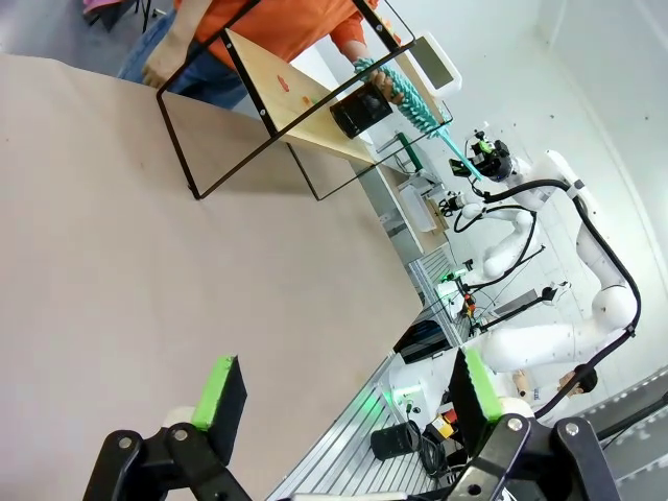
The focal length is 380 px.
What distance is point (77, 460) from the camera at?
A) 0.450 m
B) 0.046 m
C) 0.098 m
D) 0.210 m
D)
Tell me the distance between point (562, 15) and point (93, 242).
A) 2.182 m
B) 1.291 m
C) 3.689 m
C)
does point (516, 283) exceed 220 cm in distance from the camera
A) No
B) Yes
B)
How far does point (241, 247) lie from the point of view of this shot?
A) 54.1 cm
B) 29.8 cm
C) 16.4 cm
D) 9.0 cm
A)
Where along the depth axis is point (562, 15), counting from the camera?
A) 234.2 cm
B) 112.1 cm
A)
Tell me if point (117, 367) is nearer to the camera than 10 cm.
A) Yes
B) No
B)
